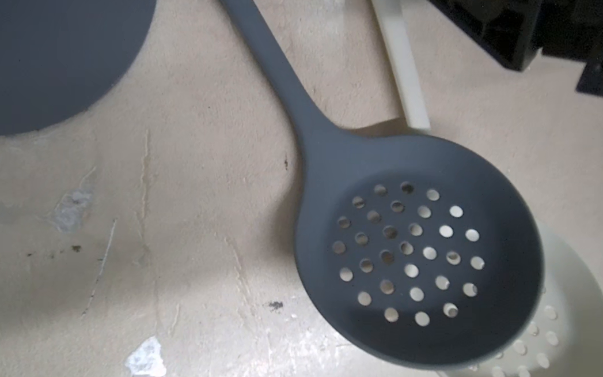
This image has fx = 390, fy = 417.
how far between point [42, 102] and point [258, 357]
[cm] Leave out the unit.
14

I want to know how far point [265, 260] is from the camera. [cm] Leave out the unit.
18

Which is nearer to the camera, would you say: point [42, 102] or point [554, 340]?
point [42, 102]

